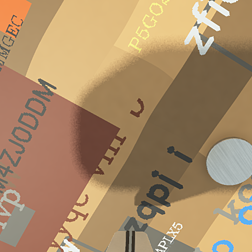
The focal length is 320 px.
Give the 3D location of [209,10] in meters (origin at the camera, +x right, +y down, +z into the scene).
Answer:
(0.031, -0.042, 0.115)

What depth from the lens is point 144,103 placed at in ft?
0.414

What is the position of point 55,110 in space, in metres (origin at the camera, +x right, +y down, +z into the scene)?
(-0.028, -0.006, 0.128)

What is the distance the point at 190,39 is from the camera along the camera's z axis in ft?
0.389

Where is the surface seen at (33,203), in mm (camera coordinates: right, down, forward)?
(-40, 34, 141)

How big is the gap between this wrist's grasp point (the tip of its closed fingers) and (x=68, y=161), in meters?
0.040

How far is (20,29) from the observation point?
0.119 meters

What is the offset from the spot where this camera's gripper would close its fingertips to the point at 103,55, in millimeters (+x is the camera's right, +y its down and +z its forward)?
(-10, -70, -5)

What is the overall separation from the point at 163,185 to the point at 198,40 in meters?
0.062

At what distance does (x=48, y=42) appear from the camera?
0.120 metres

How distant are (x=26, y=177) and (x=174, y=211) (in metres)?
0.066

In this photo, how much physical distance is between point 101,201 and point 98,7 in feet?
0.264

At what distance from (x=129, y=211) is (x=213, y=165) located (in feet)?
0.138

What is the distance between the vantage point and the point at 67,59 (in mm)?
122

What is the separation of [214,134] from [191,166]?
1.7cm

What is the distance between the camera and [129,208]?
14.1 cm

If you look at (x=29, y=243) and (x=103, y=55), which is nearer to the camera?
(x=103, y=55)

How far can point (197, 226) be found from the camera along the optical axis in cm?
14.3

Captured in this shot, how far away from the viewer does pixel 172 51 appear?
0.394 feet

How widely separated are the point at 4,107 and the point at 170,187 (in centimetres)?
7.6

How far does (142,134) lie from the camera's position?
0.130 meters
